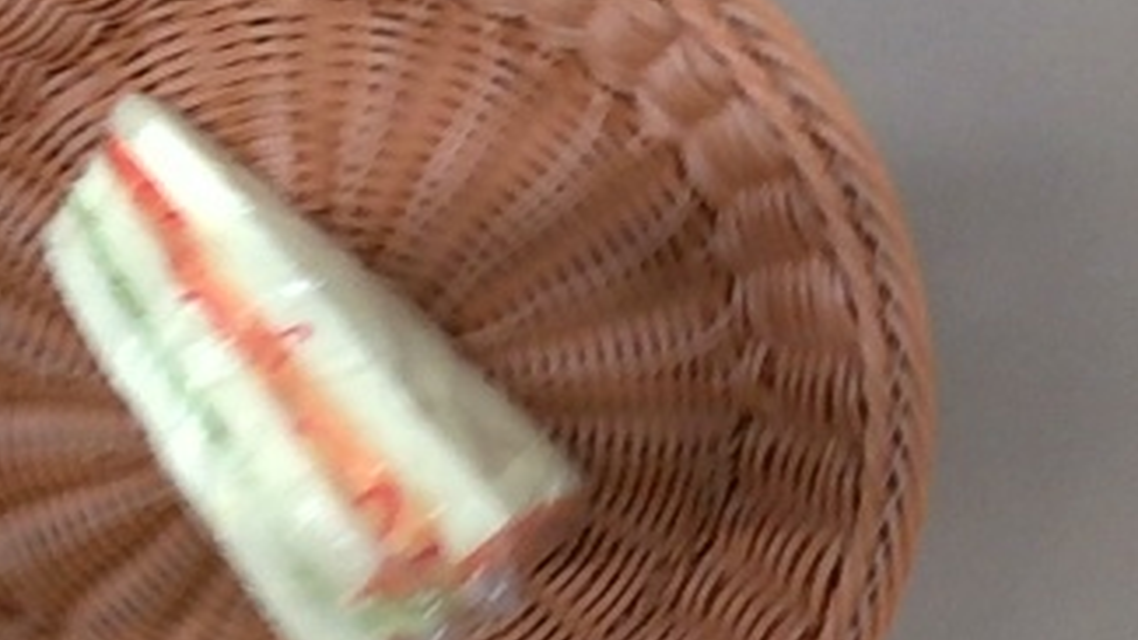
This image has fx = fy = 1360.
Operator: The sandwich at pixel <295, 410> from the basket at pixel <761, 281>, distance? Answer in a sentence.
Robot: It's about 130mm.
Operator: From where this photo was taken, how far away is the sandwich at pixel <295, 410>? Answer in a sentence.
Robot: The depth is 271mm.
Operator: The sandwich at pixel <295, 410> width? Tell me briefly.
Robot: Probably around 61mm.
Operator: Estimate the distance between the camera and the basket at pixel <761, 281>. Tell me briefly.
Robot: About 340mm.
